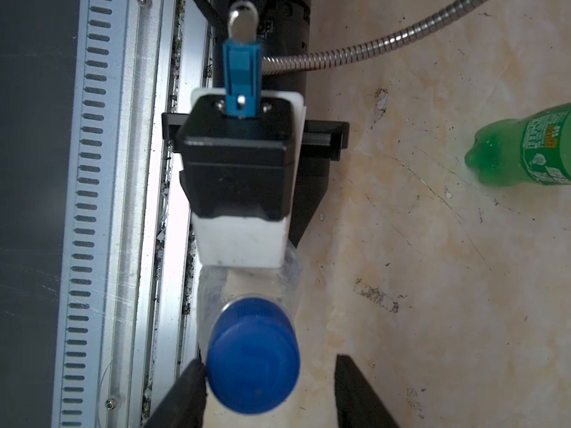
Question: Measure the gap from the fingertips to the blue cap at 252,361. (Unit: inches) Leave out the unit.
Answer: 0.4

